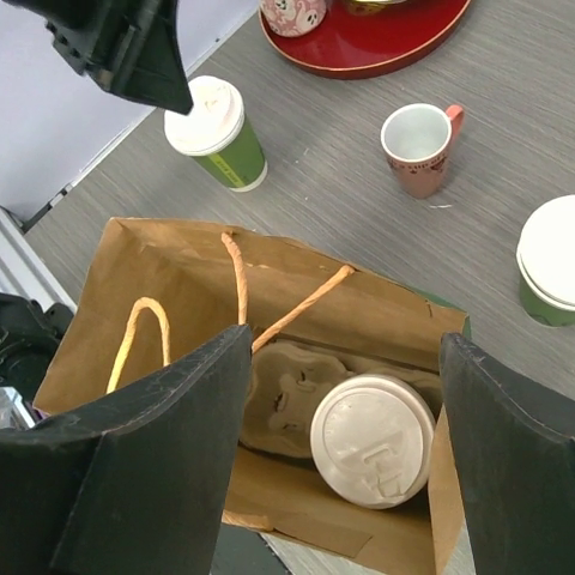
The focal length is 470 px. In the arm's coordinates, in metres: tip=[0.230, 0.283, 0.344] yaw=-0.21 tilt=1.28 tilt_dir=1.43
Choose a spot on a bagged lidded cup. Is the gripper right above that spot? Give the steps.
Bagged lidded cup: pixel (370, 439)
Spot straight below the gripper: (406, 416)
Gap right in the picture ≈ -0.026 m
Gap up in the picture ≈ -0.014 m
Picture right, in the arm's axes = (cos(yaw), sin(yaw)) = (cos(-0.21), sin(-0.21)) = (0.978, -0.208)
Picture up, in the arm's axes = (-sin(yaw), cos(yaw)) = (0.208, 0.978)
Move = gap right · picture right + gap up · picture up = -0.026 · (0.978, -0.208) + (-0.014) · (0.208, 0.978) = (-0.028, -0.008) m
New position = tip + move = (0.230, 0.283) + (-0.028, -0.008) = (0.202, 0.275) m
Length of the move = √((-0.028)² + (-0.008)²) = 0.029 m
Lined up (within 0.02 m)? 0.029 ≥ 0.02, so no
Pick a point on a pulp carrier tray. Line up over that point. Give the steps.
Pulp carrier tray: pixel (280, 391)
Spot straight below the gripper: (406, 416)
Gap right in the picture ≈ -0.137 m
Gap up in the picture ≈ 0.042 m
Picture right, in the arm's axes = (cos(yaw), sin(yaw)) = (cos(-0.21), sin(-0.21)) = (0.978, -0.208)
Picture up, in the arm's axes = (-sin(yaw), cos(yaw)) = (0.208, 0.978)
Move = gap right · picture right + gap up · picture up = -0.137 · (0.978, -0.208) + 0.042 · (0.208, 0.978) = (-0.125, 0.070) m
New position = tip + move = (0.230, 0.283) + (-0.125, 0.070) = (0.105, 0.353) m
Length of the move = √((-0.125)² + 0.070²) = 0.143 m
Already lined up (within 0.02 m)? 0.143 ≥ 0.02, so no
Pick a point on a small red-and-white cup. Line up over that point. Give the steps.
Small red-and-white cup: pixel (419, 145)
Spot straight below the gripper: (406, 416)
Gap right in the picture ≈ 0.016 m
Gap up in the picture ≈ 0.287 m
Picture right, in the arm's axes = (cos(yaw), sin(yaw)) = (cos(-0.21), sin(-0.21)) = (0.978, -0.208)
Picture up, in the arm's axes = (-sin(yaw), cos(yaw)) = (0.208, 0.978)
Move = gap right · picture right + gap up · picture up = 0.016 · (0.978, -0.208) + 0.287 · (0.208, 0.978) = (0.075, 0.277) m
New position = tip + move = (0.230, 0.283) + (0.075, 0.277) = (0.305, 0.560) m
Length of the move = √(0.075² + 0.277²) = 0.287 m
Already lined up (within 0.02 m)? 0.287 ≥ 0.02, so no
